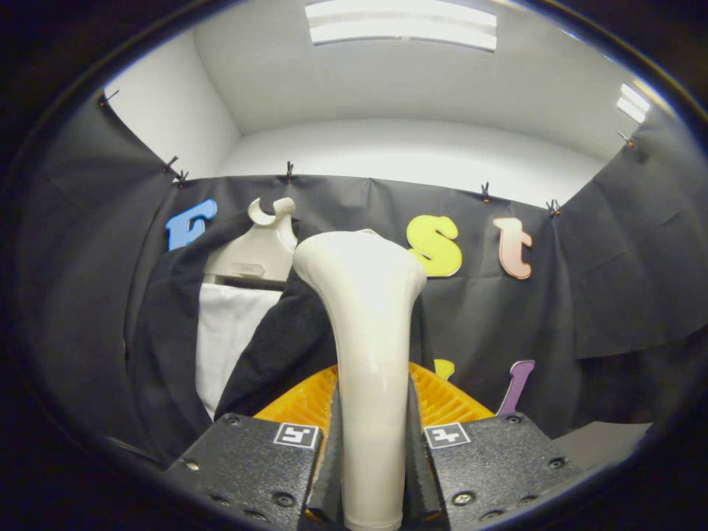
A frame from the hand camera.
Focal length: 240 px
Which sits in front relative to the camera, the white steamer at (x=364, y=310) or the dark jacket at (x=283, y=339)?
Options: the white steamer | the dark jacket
the white steamer
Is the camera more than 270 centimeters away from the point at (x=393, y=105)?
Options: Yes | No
No
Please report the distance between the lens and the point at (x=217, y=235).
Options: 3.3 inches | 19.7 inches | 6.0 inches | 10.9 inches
10.9 inches
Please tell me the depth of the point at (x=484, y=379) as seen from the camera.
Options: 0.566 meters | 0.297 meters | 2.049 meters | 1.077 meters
0.566 meters
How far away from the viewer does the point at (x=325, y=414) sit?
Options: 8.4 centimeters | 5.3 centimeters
8.4 centimeters
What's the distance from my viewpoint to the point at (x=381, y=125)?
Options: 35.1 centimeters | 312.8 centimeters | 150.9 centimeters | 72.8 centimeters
150.9 centimeters
